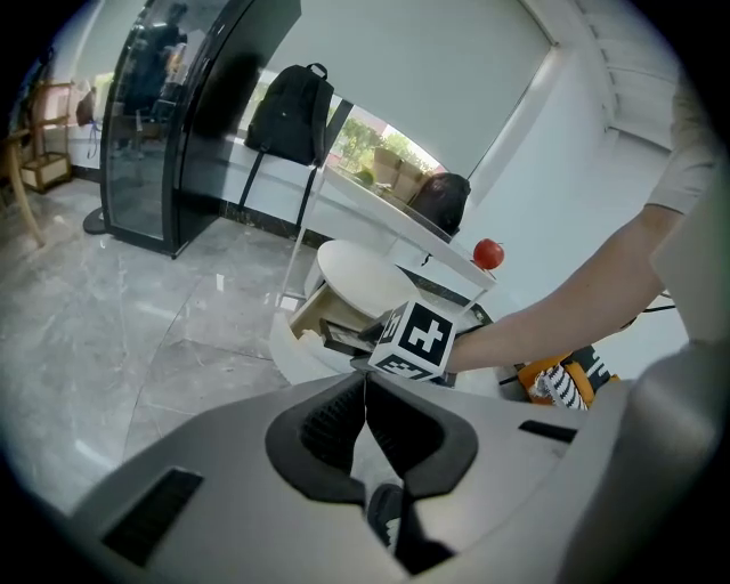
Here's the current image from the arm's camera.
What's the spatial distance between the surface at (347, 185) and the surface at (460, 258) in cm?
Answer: 24.1 centimetres
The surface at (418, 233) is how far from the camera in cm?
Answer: 26.5 centimetres
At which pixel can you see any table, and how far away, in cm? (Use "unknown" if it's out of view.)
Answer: (365, 275), 63.0 centimetres
